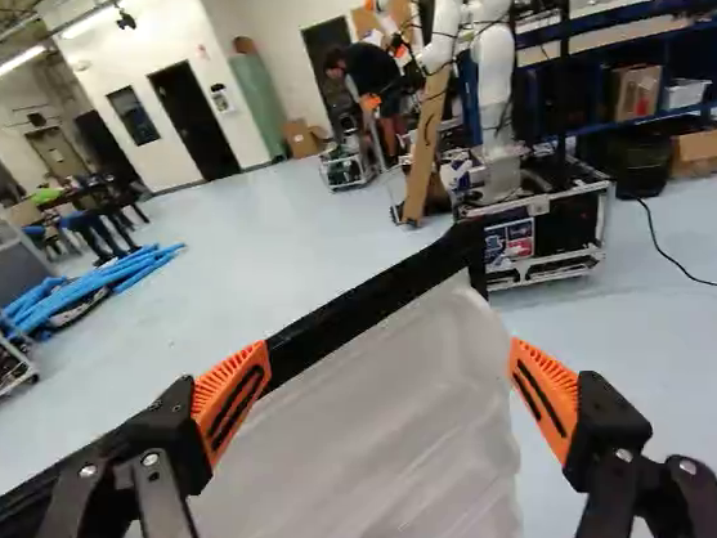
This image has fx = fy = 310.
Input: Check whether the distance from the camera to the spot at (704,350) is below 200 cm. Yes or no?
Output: yes
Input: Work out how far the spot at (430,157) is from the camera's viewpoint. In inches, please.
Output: 78.8 in
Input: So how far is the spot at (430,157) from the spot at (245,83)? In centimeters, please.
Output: 540.6 cm
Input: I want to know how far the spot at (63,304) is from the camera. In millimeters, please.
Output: 2609 mm
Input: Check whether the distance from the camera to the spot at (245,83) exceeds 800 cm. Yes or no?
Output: no
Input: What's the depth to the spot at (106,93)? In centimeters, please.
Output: 627.4 cm
